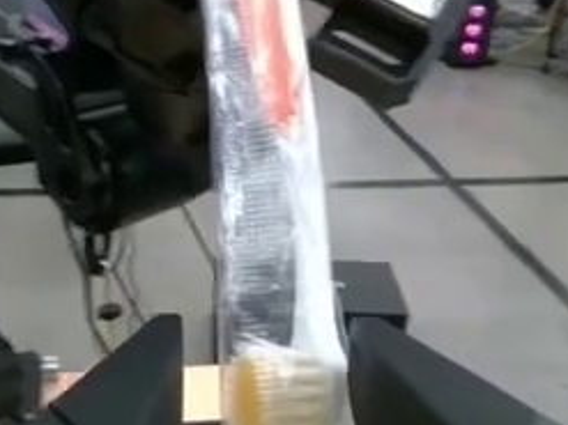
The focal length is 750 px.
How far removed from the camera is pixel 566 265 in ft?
9.812

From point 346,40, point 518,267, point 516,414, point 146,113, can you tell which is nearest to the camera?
point 516,414

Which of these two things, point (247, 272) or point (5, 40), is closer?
point (247, 272)

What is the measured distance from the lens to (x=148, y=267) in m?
2.623

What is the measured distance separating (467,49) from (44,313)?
3626 millimetres

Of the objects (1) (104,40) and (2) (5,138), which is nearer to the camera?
(1) (104,40)

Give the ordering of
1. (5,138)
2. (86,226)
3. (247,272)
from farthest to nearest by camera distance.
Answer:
(5,138)
(86,226)
(247,272)

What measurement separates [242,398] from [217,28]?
5.4 cm

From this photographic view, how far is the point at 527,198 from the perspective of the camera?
346.1cm

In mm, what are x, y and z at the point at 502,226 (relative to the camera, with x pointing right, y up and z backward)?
(890, -57, -3210)

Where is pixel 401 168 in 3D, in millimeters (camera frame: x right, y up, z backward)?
(538, 206, -3602)

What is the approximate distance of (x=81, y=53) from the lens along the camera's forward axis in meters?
0.325

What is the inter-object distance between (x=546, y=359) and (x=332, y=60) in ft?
7.986

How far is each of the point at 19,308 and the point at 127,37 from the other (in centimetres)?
224.3

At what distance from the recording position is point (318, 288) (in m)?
0.107

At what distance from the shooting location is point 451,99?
14.813 ft

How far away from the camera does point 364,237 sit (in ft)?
9.801

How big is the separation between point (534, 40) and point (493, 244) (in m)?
2.859

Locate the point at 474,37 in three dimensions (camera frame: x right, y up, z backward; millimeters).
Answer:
(1216, 1132, -5010)

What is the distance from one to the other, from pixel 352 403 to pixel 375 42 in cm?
13.1

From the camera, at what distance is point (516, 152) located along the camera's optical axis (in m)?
3.900

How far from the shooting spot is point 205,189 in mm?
356

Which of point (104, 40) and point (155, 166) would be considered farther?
point (155, 166)
